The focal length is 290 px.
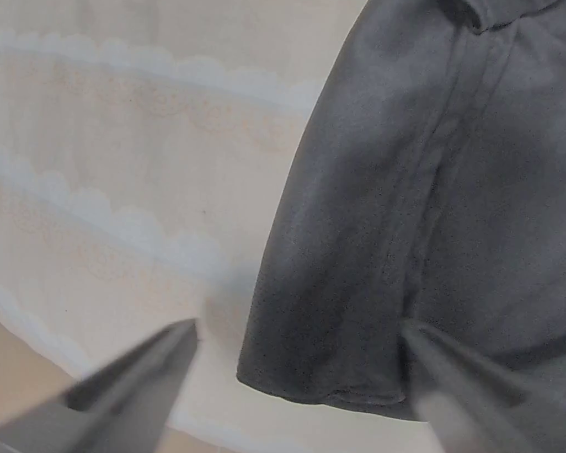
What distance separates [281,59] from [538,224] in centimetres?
13.4

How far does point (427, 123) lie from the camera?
0.101 metres

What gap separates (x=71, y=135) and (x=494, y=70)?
207mm

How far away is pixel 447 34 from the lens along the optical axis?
0.326ft

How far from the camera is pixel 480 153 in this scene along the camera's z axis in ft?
0.323

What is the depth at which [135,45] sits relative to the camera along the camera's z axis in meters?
0.119

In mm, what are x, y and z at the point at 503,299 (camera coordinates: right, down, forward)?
(88, 32, 97)

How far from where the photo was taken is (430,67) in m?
0.100

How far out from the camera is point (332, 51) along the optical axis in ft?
0.364

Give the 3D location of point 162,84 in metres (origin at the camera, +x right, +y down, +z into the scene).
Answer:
(-0.057, -0.065, 0.117)

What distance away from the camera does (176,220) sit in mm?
115

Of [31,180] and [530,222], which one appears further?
[31,180]

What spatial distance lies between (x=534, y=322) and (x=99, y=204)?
0.654 ft

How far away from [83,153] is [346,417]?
0.169 meters

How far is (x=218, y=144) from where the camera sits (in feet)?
0.374

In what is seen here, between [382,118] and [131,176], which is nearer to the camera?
[382,118]

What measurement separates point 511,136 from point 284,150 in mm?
99

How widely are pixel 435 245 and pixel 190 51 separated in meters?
0.137

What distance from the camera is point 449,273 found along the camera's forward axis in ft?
0.324

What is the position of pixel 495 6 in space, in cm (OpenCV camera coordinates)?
(10.8, -10.7, 9.5)

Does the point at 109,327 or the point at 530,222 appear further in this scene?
the point at 109,327
